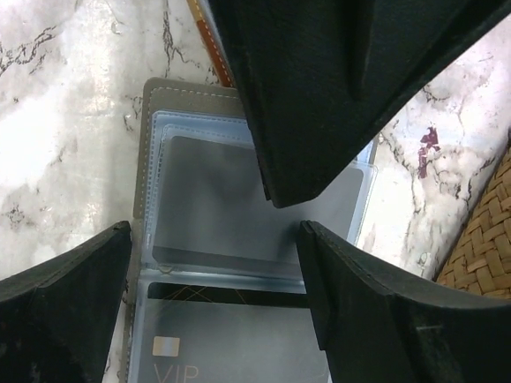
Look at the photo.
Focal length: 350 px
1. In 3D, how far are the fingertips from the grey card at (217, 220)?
0.5 cm
